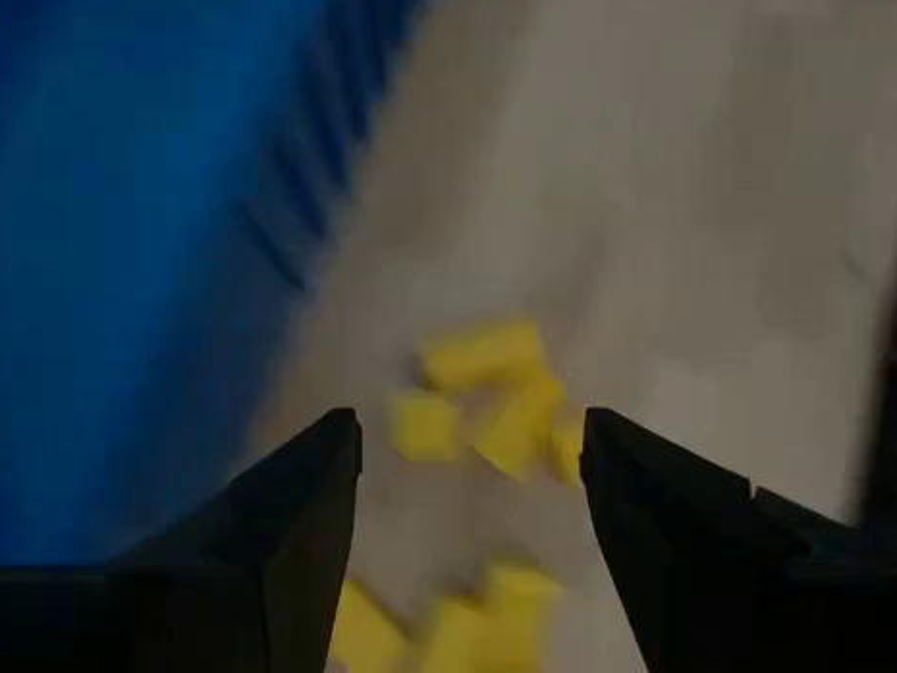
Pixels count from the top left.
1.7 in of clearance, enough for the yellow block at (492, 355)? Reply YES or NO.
YES
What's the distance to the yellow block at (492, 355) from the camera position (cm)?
About 31.8 cm
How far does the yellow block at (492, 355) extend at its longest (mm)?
About 63 mm
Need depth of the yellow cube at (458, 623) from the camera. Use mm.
About 296 mm
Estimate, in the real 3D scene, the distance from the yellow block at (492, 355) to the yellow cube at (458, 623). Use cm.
About 13.0 cm
